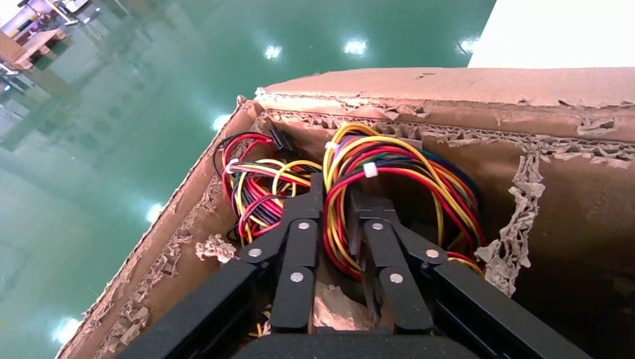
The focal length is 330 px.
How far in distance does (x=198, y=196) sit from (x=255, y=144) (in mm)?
51

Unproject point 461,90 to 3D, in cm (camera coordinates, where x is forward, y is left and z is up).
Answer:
(16.8, -7.4, 4.8)

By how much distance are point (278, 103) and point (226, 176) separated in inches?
2.39

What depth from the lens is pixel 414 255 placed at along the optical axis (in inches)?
4.15

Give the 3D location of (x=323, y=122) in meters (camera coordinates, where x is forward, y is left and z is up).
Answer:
(0.206, -0.004, 0.039)

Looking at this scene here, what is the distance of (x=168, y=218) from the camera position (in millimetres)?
197

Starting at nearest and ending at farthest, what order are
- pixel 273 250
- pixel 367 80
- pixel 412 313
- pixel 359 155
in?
pixel 412 313 → pixel 273 250 → pixel 359 155 → pixel 367 80

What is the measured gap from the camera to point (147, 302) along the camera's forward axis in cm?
18.6

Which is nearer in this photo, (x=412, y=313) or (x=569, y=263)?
(x=412, y=313)

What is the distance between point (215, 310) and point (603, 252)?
196 millimetres

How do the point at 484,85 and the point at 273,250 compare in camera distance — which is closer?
the point at 273,250

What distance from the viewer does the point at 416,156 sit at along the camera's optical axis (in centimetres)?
16.3

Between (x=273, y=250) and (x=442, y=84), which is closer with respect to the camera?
(x=273, y=250)

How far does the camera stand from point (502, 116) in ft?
0.476

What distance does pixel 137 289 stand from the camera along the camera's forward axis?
183 millimetres

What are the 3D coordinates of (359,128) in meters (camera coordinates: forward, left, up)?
(0.176, -0.022, 0.030)

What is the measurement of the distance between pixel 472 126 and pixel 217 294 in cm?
13.4

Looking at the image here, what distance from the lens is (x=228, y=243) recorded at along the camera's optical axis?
0.189m

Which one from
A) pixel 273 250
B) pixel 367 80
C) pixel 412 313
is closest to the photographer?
pixel 412 313

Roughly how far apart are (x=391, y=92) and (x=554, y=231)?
0.115m

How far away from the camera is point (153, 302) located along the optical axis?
18.8cm

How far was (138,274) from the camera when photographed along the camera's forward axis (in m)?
0.184

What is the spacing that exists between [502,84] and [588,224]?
8.1 cm
